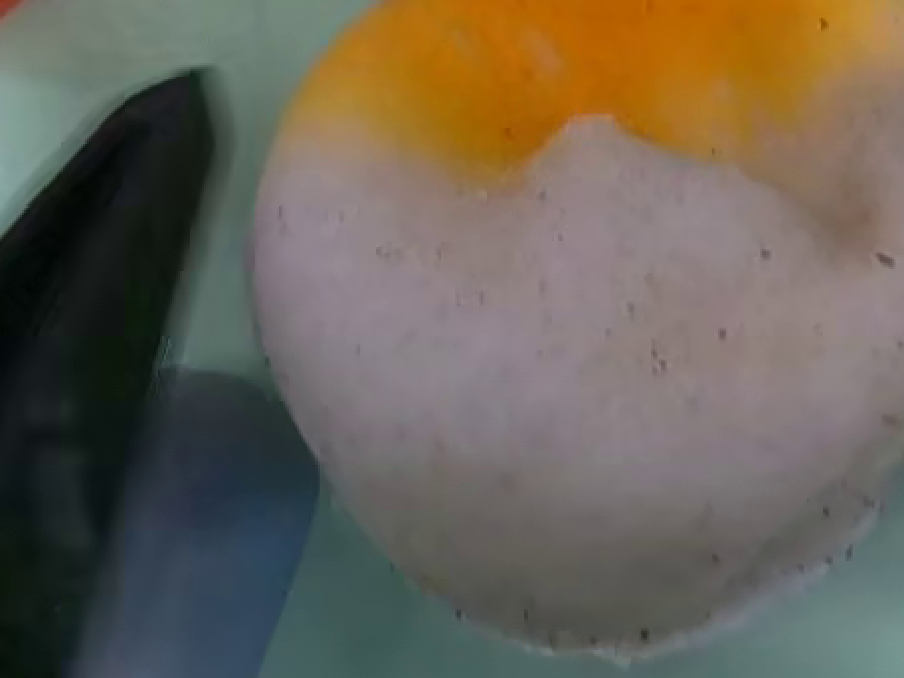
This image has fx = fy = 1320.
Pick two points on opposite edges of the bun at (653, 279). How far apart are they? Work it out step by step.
Actual span ≈ 5.8 cm
Edge pixels: (337, 38), (899, 466)
Apparent span = √((899 − 337)² + (466 − 38)²) = 706 px
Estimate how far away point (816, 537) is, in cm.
9.9
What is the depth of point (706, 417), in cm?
9.4
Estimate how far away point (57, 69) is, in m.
0.147
